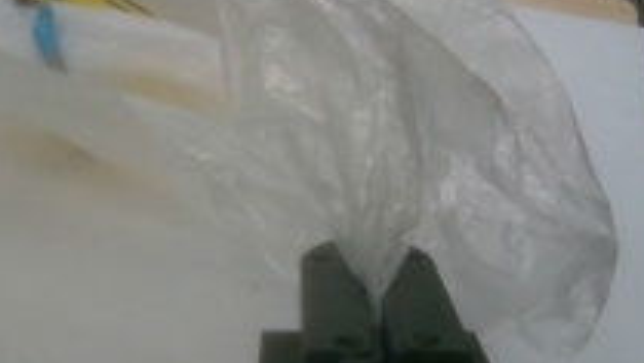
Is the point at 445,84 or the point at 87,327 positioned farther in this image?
the point at 87,327

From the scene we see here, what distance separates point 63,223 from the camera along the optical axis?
276 mm

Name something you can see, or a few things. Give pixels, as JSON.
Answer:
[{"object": "film", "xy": [44, 29]}]

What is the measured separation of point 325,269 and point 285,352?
0.062ft

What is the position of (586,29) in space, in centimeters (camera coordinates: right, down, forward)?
(16.4, -9.4, 43.1)

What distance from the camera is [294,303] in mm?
253

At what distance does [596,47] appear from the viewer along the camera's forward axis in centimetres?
41.6

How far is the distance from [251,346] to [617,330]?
0.461 ft

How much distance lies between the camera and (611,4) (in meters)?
0.503

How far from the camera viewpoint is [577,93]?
1.236 feet

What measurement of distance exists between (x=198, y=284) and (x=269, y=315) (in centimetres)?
3.2

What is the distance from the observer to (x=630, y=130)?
1.163 feet

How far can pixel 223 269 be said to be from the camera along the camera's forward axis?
10.36 inches

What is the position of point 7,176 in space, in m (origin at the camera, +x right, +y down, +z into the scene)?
(-0.141, -0.002, 0.296)

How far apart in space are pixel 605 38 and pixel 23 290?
1.184 ft

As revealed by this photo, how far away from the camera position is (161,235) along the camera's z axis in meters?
0.275
